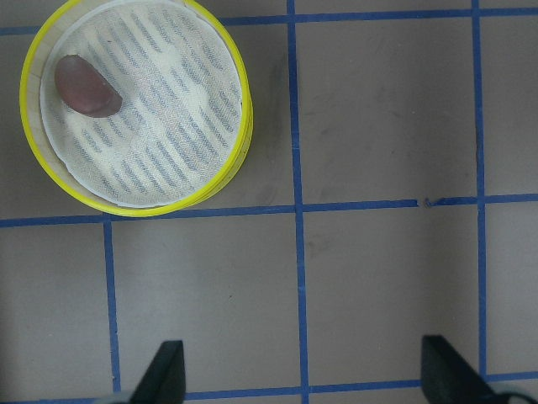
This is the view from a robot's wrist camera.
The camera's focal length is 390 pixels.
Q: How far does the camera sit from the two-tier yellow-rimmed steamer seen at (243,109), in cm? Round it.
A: 37 centimetres, roughly.
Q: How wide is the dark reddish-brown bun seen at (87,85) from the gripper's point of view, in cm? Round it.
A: Looks like 4 centimetres.
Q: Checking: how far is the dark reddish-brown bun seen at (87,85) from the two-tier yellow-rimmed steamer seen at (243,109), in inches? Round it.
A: Estimated: 6 inches.
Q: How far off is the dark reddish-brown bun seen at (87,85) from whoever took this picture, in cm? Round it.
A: Depth: 36 centimetres.
